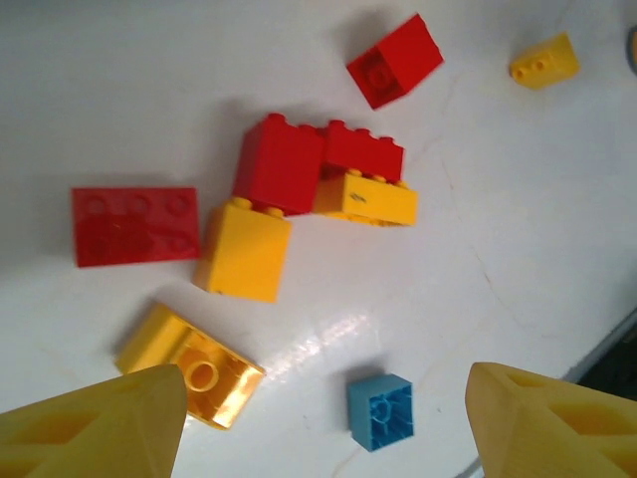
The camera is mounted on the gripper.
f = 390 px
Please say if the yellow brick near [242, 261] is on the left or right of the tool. Left
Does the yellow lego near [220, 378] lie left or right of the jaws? Left
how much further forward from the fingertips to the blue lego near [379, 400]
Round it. About 9 cm
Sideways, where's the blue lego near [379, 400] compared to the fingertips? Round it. Right by 3 cm
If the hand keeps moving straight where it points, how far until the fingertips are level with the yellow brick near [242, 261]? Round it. About 8 cm
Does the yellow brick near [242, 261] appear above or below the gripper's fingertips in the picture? Above
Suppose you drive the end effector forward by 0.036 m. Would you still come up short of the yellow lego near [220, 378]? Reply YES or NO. YES
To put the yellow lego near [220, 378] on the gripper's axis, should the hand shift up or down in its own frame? Down
